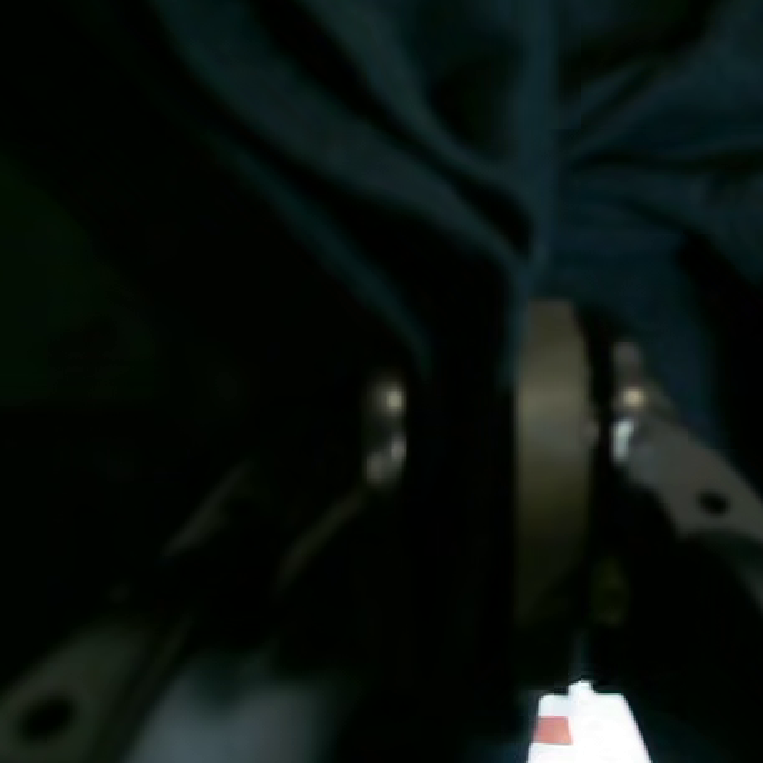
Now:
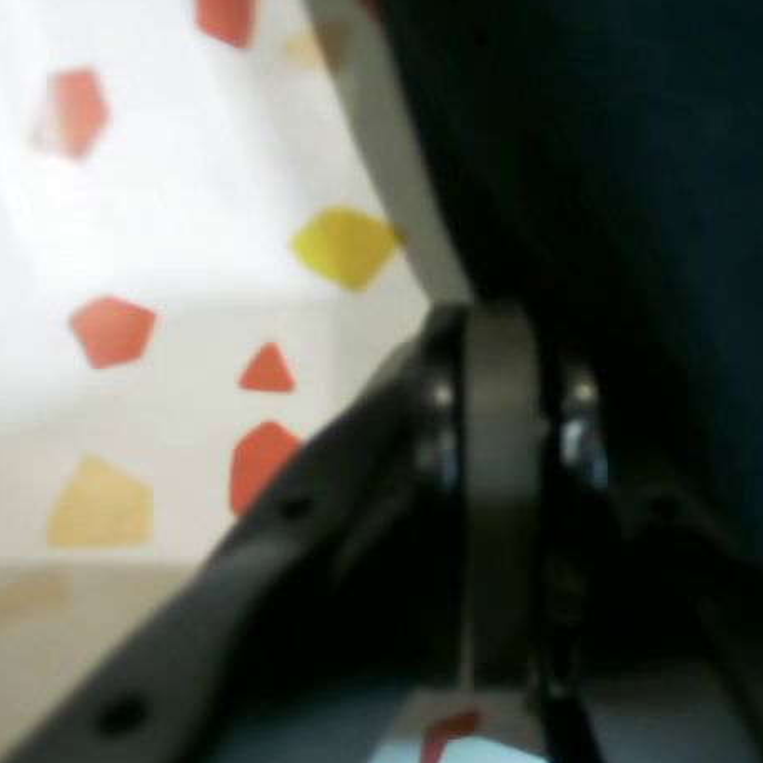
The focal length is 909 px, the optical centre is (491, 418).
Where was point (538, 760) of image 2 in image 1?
out of view
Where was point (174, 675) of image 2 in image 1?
on the gripper
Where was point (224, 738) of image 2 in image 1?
on the gripper
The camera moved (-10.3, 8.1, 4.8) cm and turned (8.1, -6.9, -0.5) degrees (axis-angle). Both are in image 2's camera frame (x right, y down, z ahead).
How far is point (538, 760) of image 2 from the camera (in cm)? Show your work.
Same point in image 1: out of view, so can't triangulate
Depth ≈ 12.3 cm
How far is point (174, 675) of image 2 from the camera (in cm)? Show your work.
Same point in image 1: it moves with the camera, so can't triangulate
Depth ≈ 6.7 cm
